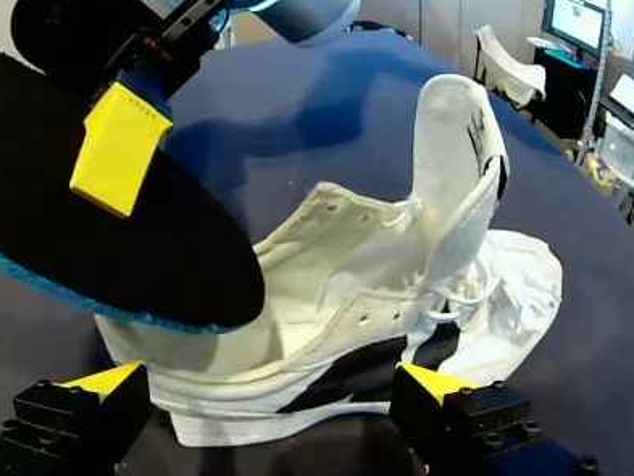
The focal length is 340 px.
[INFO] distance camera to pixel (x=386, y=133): 42.2 cm
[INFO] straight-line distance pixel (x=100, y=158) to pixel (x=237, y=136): 37.6 cm
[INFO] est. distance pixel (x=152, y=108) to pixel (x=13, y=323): 30.8 cm
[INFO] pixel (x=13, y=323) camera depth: 23.3 cm
